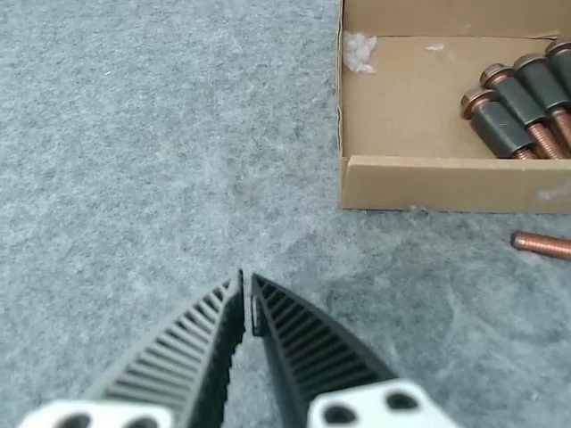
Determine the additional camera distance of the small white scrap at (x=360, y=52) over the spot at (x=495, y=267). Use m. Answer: 0.068m
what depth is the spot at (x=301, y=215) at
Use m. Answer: 0.215m
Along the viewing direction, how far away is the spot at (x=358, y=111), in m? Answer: 0.245m
